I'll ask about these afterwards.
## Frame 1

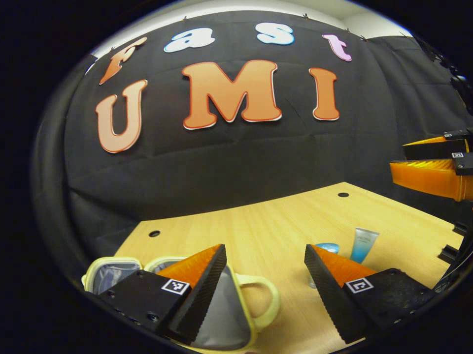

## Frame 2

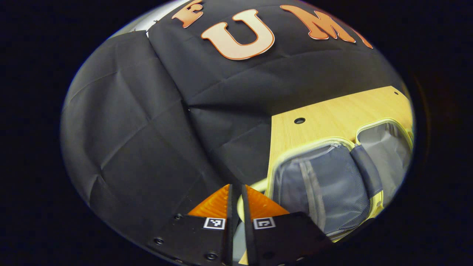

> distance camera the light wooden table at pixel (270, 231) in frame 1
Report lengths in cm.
50.5
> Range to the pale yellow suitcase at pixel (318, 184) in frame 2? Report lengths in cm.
21.8
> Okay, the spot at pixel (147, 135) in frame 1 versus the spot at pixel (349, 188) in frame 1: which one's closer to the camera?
spot at pixel (147, 135) in frame 1
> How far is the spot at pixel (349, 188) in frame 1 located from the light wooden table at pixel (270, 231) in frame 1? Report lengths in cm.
53.3
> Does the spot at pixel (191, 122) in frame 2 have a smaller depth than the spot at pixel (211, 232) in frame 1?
nope
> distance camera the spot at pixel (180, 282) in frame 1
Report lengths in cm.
7.0
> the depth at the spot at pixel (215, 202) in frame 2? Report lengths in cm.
10.1
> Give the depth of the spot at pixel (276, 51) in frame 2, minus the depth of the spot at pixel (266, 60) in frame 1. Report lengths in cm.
-9.9
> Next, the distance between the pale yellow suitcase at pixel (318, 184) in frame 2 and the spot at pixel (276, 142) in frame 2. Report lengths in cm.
22.4
